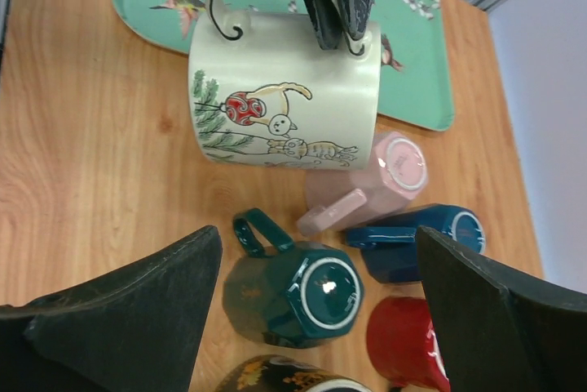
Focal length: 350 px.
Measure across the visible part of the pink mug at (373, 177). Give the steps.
Real span ≈ 12.5 cm
Edge pixels: (306, 201), (424, 159)
Span in the image = √((424 - 306)² + (201 - 159)²) = 125 px
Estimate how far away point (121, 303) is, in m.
0.076
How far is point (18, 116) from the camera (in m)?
0.260
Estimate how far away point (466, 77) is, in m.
0.604
